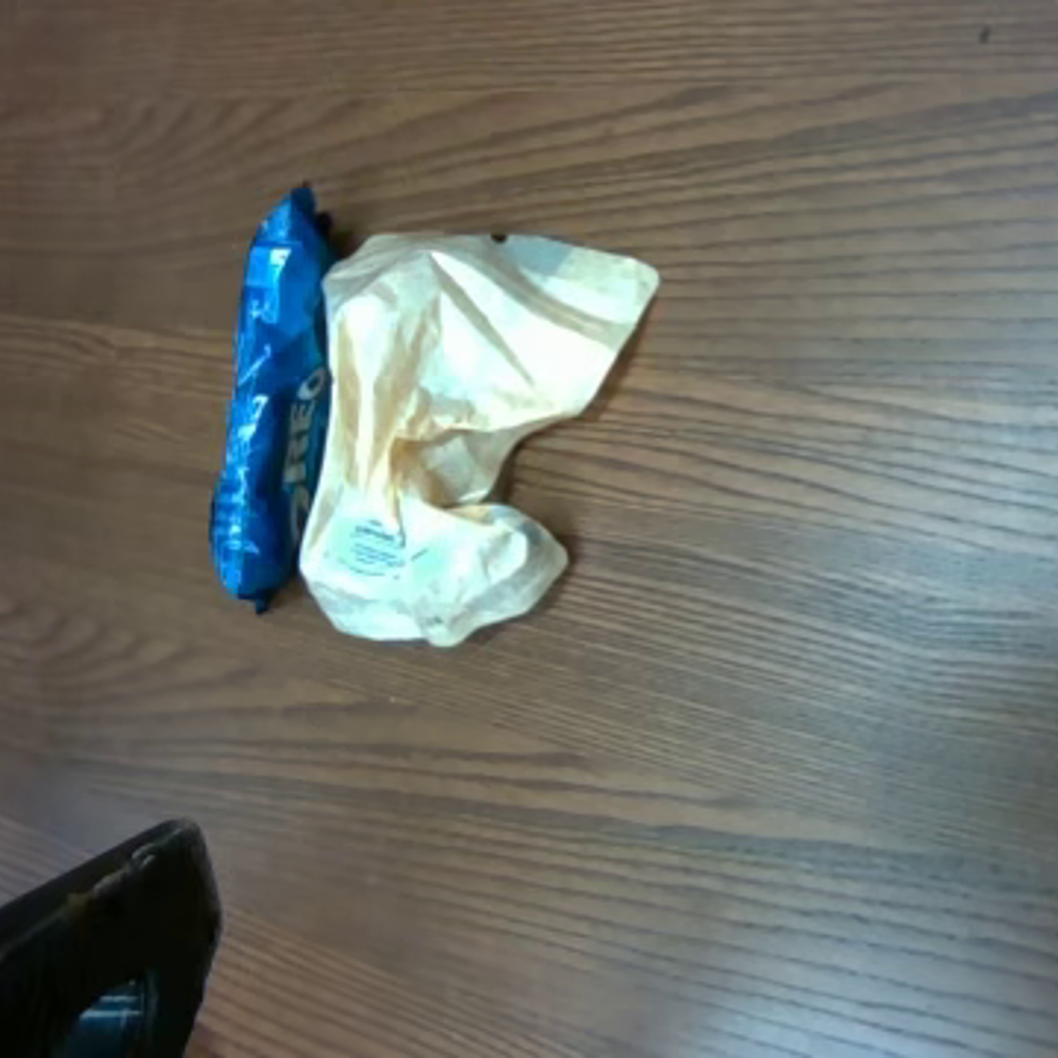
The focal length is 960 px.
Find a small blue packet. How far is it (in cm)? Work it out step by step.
Position in the image: (271, 454)
Endpoints: (251, 600), (307, 189)
Size in pixels = sqrt((307 - 251)^2 + (600 - 189)^2) = 415 px
True size ≈ 18.8 cm
Distance = focal length * true size / size in pixels = 960 * 18.8 / 415 = 43.5 cm
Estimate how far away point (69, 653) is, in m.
0.521
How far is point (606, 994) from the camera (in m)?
0.390
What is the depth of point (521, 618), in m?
0.413
